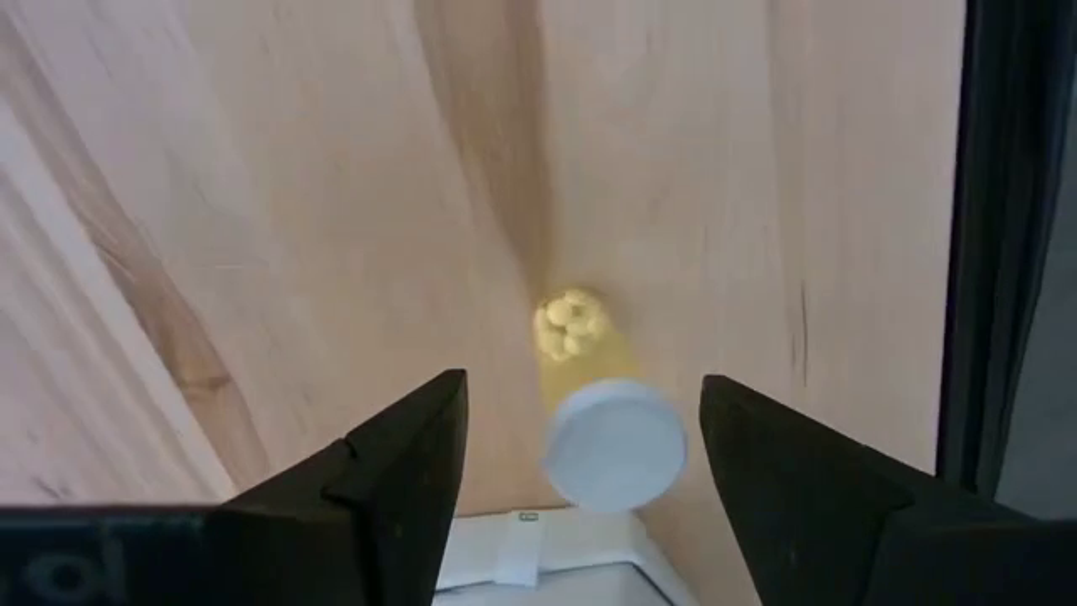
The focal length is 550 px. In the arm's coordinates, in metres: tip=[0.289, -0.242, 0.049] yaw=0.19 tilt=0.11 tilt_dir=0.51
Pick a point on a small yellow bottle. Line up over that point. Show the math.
Small yellow bottle: at (615, 443)
Spot straight below the gripper: (592, 402)
Gap right in the picture: about 0.003 m
Gap up in the picture: about -0.003 m
Picture right, in the arm's axes = (cos(yaw), sin(yaw)) = (cos(0.19), sin(0.19)) = (0.982, 0.189)
Picture up, in the arm's axes = (-sin(yaw), cos(yaw)) = (-0.189, 0.982)
Move = gap right * picture right + gap up * picture up = 0.003 * (0.982, 0.189) + (-0.003) * (-0.189, 0.982) = (0.004, -0.002) m
New position = tip + move = (0.289, -0.242) + (0.004, -0.002) = (0.293, -0.244) m
Length of the move = sqrt(0.004^2 + (-0.002)^2) = 0.004 m
Lined up before moving (within 0.02 m)? 0.004 < 0.02, so yes
